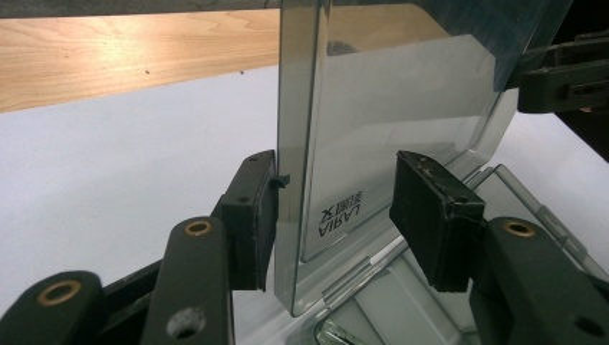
Input: Can you tell me which is farther away, the spot at pixel (234, 145) or the spot at pixel (144, 210)? Answer in a sentence.
Output: Of the pair the spot at pixel (234, 145) and the spot at pixel (144, 210), the one farther out is the spot at pixel (234, 145).
Input: Tell me how far into the scene the spot at pixel (591, 232) sits, measured from the camera. [centimetres] Answer in a sentence.
Output: In this image, the depth of the spot at pixel (591, 232) is roughly 30.0 cm.
Input: Please tell me the depth of the spot at pixel (250, 272) as seen from the camera. [centimetres] Answer in a sentence.
Output: The spot at pixel (250, 272) is at a depth of 7.8 cm.
